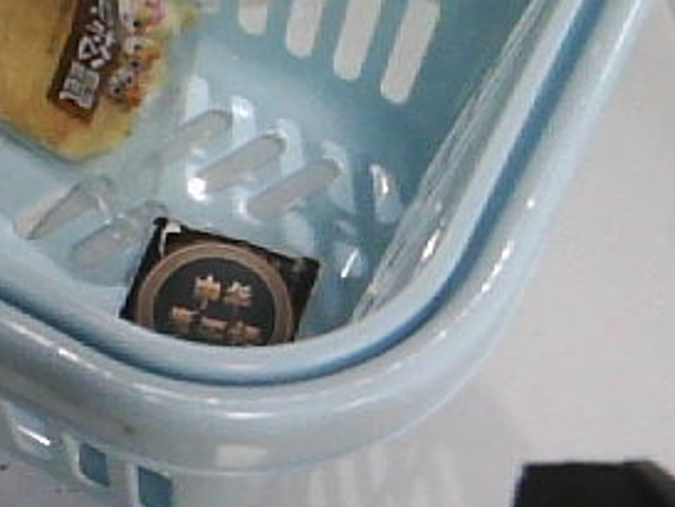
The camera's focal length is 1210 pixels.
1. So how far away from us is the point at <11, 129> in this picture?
0.405 metres.
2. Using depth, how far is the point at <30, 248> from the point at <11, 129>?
0.041 metres.
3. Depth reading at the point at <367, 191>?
0.438 metres.
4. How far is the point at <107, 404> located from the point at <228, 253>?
0.186 metres.
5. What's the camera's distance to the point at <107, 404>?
0.199 metres.
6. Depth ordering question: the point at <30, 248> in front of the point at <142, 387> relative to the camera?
No.
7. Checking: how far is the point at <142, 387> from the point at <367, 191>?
0.248 metres.
